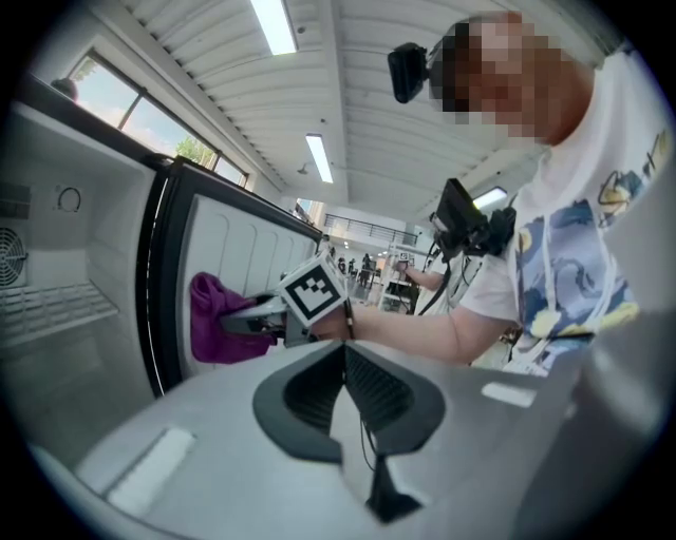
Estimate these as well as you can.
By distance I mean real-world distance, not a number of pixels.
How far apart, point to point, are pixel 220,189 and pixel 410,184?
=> I get 121.6 in.
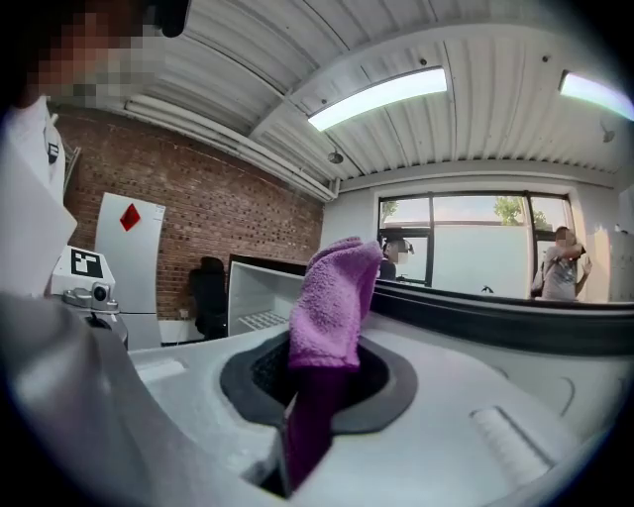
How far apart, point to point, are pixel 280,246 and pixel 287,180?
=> I get 40.5 in.
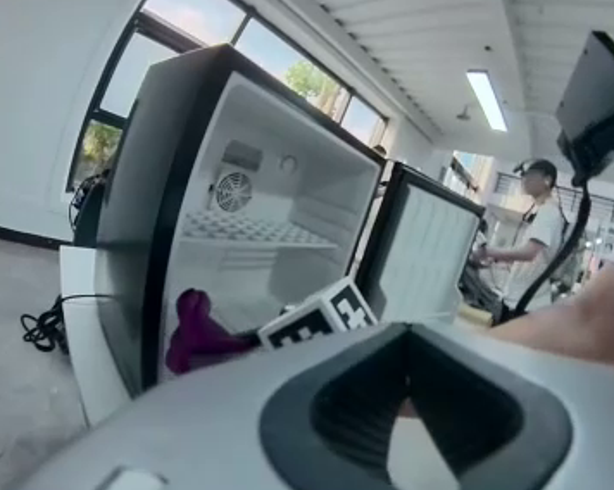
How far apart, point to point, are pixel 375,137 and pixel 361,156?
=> I get 142.8 in.
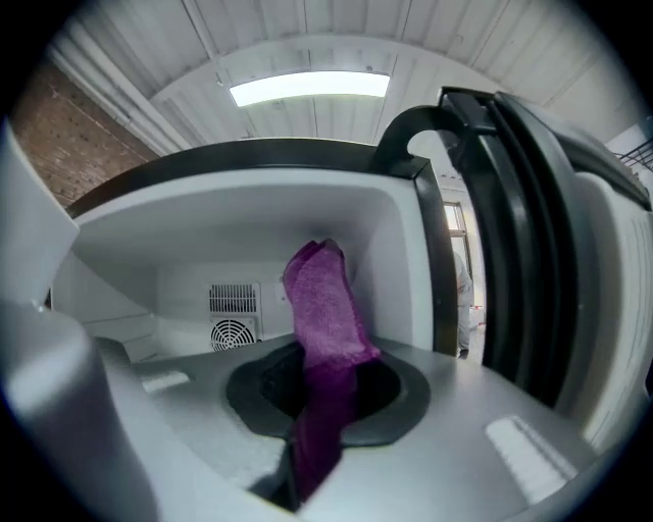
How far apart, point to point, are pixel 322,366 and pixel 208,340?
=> I get 9.9 in.
